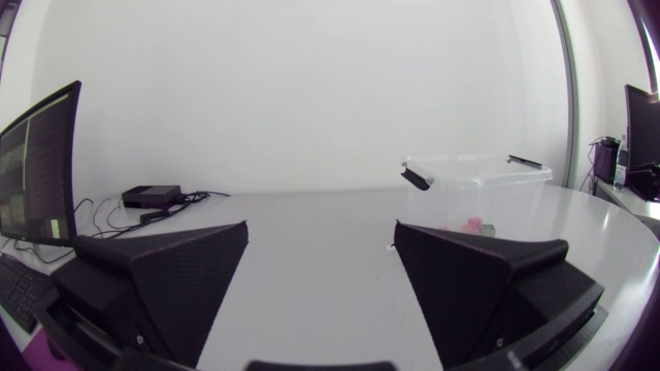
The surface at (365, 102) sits 74.5 cm from the camera.
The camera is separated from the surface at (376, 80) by 72.7 cm.
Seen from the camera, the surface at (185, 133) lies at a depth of 75.7 cm.
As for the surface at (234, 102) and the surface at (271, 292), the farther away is the surface at (234, 102).
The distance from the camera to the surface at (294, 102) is 74.3 cm.
